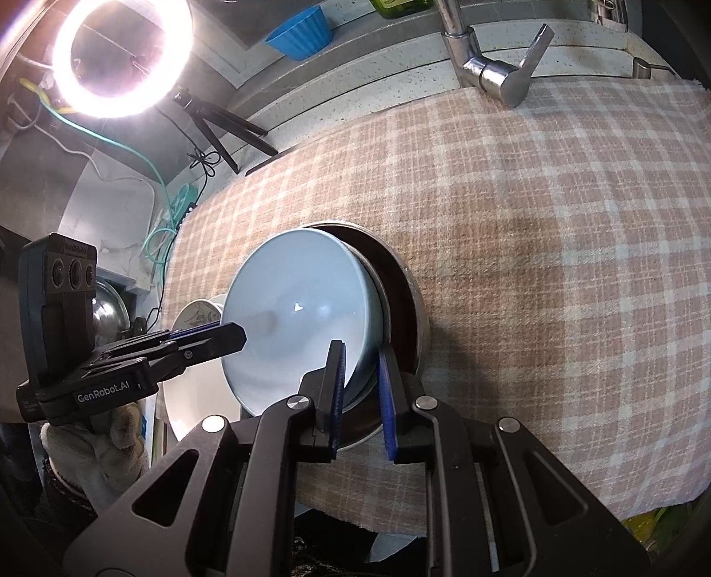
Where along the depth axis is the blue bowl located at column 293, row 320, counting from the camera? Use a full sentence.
The distance between the lens and the blue bowl located at column 293, row 320 is 6.8 in.
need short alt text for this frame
Two black grippers work at a stack of bowls on a checked cloth, with a ring light and a faucet behind.
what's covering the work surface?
A brown and white checked cloth.
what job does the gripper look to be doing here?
It seems to be handling a stack of bowls, either nesting them or picking one up.
